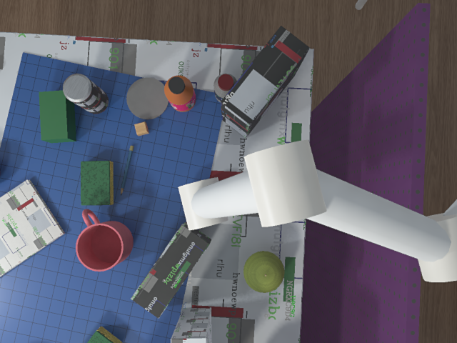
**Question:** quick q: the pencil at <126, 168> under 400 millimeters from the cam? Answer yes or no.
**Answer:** No

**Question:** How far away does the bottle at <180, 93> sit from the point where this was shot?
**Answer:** It's roughly 892 millimeters from the lens.

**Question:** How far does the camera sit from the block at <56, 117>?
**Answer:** I'd estimate 956 millimeters.

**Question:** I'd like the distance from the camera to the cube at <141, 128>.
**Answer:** Its depth is about 987 millimeters.

